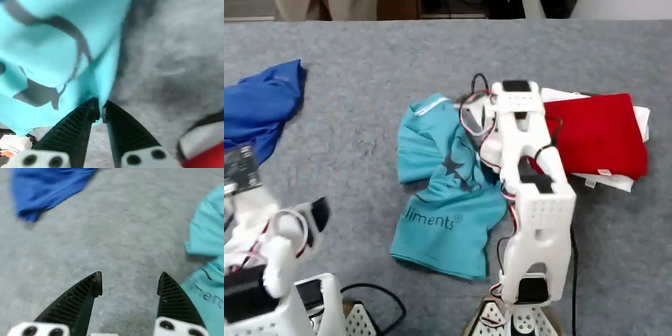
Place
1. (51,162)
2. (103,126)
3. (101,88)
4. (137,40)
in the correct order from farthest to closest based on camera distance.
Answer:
(103,126) → (101,88) → (137,40) → (51,162)

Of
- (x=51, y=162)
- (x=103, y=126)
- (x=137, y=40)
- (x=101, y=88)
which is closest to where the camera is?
(x=51, y=162)

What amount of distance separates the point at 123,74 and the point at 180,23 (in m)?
0.047

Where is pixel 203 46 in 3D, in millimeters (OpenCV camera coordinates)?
(50, -19, 86)

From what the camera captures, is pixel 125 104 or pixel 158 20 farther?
pixel 125 104

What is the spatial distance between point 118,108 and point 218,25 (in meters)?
0.078

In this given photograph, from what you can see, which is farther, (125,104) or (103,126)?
(103,126)

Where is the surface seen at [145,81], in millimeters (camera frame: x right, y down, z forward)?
(25, 0, 111)

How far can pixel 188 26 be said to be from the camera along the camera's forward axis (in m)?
0.081

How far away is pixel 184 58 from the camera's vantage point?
3.67 inches

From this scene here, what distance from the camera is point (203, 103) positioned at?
0.111 m

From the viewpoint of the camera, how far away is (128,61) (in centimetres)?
10.4

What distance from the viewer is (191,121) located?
0.126 m

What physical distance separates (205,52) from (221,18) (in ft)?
0.062

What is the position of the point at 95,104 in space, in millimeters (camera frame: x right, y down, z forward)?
(-11, 17, 123)

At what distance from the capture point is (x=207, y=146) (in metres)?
0.101

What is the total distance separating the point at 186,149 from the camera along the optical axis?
105mm

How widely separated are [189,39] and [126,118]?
0.198ft

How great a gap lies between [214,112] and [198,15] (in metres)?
0.073

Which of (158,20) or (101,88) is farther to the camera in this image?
(101,88)

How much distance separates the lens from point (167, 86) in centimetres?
10.9

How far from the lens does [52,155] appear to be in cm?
7.5
